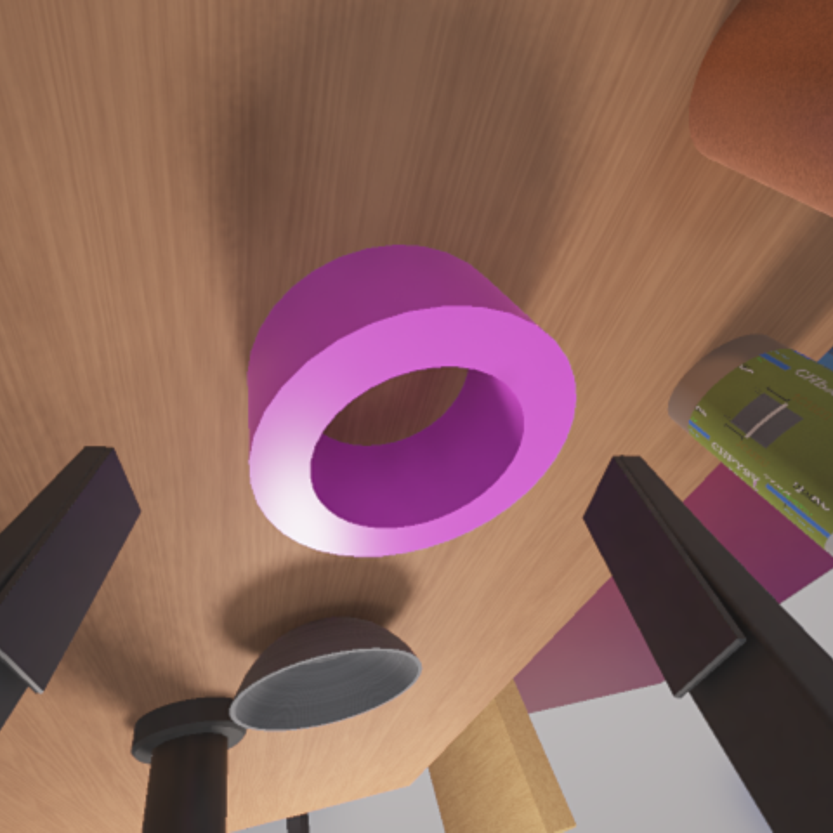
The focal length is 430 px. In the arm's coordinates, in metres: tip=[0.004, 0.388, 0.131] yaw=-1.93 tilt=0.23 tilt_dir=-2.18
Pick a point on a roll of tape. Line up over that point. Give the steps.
Roll of tape: pixel (379, 339)
Where the gripper would land: (334, 380)
Offset right in the image: about 0.013 m
Offset up in the image: about 0.012 m
Image right, in the arm's axes = (cos(yaw), sin(yaw)) = (cos(-1.93), sin(-1.93)) = (-0.352, -0.936)
Image up, in the arm's axes = (-sin(yaw), cos(yaw)) = (0.936, -0.352)
Move = offset right * image right + offset up * image up = 0.013 * (-0.352, -0.936) + 0.012 * (0.936, -0.352) = (0.007, -0.016) m
New position = tip + move = (0.004, 0.388) + (0.007, -0.016) = (0.011, 0.372) m
Distance to move = sqrt(0.007^2 + (-0.016)^2) = 0.017 m
Lined up before the move (within 0.02 m)? 0.017 < 0.02, so yes
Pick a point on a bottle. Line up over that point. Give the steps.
Bottle: pixel (814, 453)
Where the gripper would land: (334, 380)
Offset right in the image: about 0.194 m
Offset up in the image: about -0.050 m
Image right, in the arm's axes = (cos(yaw), sin(yaw)) = (cos(-1.93), sin(-1.93)) = (-0.352, -0.936)
Image up, in the arm's axes = (-sin(yaw), cos(yaw)) = (0.936, -0.352)
Move = offset right * image right + offset up * image up = 0.194 * (-0.352, -0.936) + (-0.050) * (0.936, -0.352) = (-0.115, -0.164) m
New position = tip + move = (0.004, 0.388) + (-0.115, -0.164) = (-0.111, 0.224) m
Distance to move = sqrt((-0.115)^2 + (-0.164)^2) = 0.200 m
Lined up before the move (within 0.02 m)? 0.200 >= 0.02, so no
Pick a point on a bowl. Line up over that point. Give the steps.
Bowl: pixel (323, 679)
Where the gripper would land: (334, 380)
Offset right in the image: about -0.010 m
Offset up in the image: about -0.317 m
Image right, in the arm's axes = (cos(yaw), sin(yaw)) = (cos(-1.93), sin(-1.93)) = (-0.352, -0.936)
Image up, in the arm's axes = (-sin(yaw), cos(yaw)) = (0.936, -0.352)
Move = offset right * image right + offset up * image up = -0.010 * (-0.352, -0.936) + (-0.317) * (0.936, -0.352) = (-0.293, 0.121) m
New position = tip + move = (0.004, 0.388) + (-0.293, 0.121) = (-0.289, 0.509) m
Distance to move = sqrt((-0.293)^2 + 0.121^2) = 0.317 m
Lined up before the move (within 0.02 m)? 0.317 >= 0.02, so no
